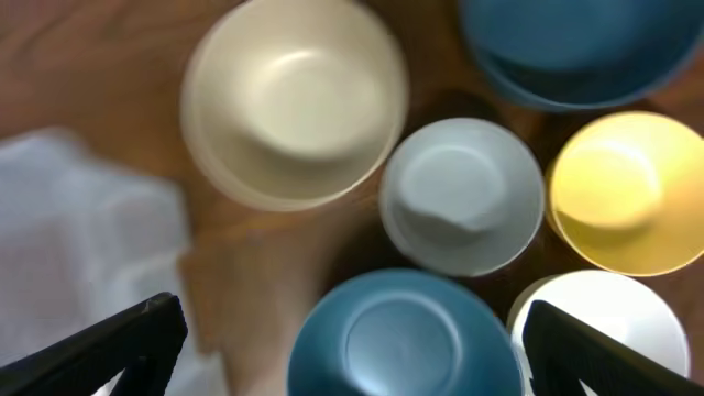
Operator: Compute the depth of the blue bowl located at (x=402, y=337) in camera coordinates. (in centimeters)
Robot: Around 31.4 cm.
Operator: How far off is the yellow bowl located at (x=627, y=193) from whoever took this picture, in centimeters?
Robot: Around 29.6 cm.
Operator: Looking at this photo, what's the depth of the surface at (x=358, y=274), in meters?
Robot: Around 0.320 m.
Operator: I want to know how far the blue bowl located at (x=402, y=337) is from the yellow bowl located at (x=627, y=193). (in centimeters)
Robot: Around 22.7 cm.
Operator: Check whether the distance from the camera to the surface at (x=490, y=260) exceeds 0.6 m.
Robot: No.
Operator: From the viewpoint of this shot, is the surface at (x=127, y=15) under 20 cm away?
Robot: No.
